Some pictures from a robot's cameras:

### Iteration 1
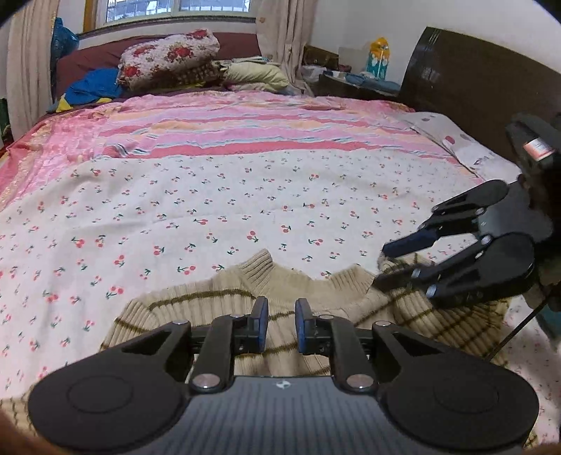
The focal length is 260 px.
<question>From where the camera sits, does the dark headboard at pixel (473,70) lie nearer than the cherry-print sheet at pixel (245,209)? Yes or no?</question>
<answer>No</answer>
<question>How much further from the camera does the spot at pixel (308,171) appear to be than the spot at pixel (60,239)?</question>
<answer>22.1 centimeters</answer>
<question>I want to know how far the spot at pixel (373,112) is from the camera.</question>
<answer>98.2 centimeters</answer>

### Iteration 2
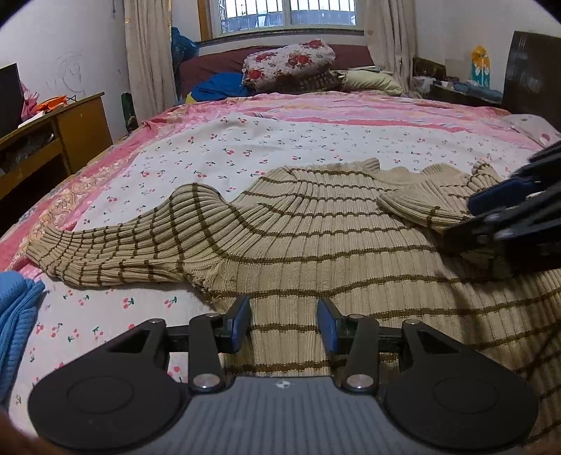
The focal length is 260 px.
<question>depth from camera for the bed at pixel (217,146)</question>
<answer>38.1 centimeters</answer>
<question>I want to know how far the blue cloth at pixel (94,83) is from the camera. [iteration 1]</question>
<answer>106.8 centimeters</answer>
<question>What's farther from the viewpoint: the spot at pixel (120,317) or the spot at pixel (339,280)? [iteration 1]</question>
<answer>The spot at pixel (339,280)</answer>

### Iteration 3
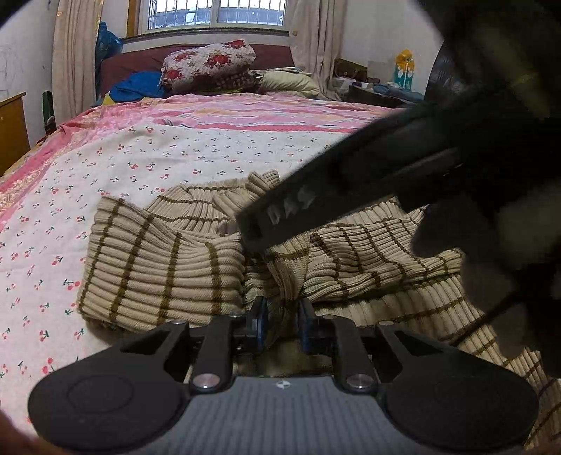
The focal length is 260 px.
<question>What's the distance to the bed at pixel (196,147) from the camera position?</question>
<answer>42.7 centimeters</answer>
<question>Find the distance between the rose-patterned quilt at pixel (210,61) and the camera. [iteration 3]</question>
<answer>124.8 centimeters</answer>
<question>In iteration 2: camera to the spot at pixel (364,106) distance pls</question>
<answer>70.4 centimeters</answer>
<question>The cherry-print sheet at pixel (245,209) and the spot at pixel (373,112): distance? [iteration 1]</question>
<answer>93.2 centimeters</answer>
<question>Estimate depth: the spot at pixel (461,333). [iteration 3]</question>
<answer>18.0 centimeters</answer>
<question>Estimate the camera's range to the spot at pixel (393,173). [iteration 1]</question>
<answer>53.0 centimeters</answer>
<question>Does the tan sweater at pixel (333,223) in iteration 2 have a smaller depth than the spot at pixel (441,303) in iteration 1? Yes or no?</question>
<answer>No</answer>
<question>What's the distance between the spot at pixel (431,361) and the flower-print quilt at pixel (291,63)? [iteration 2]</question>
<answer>169.4 centimeters</answer>
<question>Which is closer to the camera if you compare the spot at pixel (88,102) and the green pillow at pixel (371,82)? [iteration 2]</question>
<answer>The spot at pixel (88,102)</answer>
